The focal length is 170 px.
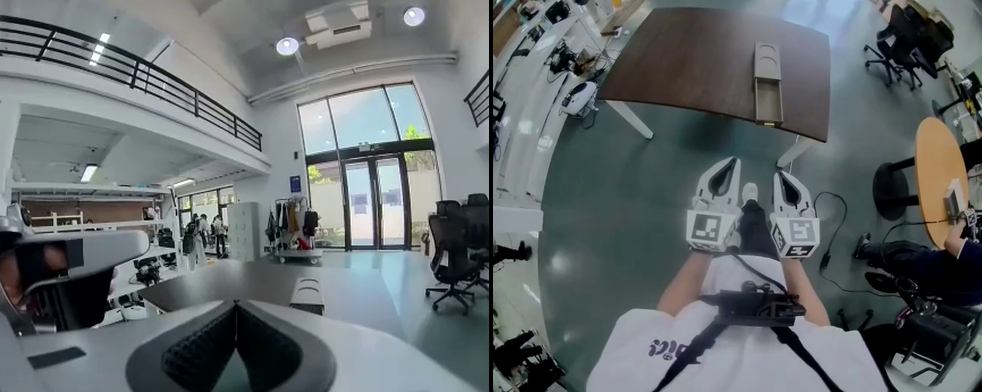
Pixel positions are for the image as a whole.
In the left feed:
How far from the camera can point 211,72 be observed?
4.094 metres

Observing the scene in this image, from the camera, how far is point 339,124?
453.3 centimetres

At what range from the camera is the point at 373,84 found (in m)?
3.918

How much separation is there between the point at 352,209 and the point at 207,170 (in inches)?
171.21

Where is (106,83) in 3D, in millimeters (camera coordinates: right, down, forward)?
(-1678, -1447, 1578)

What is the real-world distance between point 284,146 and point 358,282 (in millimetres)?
4756

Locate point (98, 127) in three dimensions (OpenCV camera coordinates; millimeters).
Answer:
(-2250, -1122, 2094)

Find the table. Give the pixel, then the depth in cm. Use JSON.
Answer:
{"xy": [233, 283], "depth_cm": 100.1}

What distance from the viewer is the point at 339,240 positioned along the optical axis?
440.1 cm

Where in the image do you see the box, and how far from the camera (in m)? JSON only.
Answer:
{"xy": [307, 291], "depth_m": 0.644}

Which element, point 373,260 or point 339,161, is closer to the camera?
point 373,260

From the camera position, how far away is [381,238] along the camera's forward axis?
148.62 inches

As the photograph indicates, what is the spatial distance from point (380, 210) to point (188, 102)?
518.1cm

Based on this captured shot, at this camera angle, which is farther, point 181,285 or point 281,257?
point 281,257

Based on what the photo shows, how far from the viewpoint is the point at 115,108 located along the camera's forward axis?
1729mm

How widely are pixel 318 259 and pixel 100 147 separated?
5285 millimetres

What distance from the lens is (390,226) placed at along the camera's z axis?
3.702 m

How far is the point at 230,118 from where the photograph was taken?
14.266ft

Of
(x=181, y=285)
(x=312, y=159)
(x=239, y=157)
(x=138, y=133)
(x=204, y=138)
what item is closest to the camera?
(x=181, y=285)
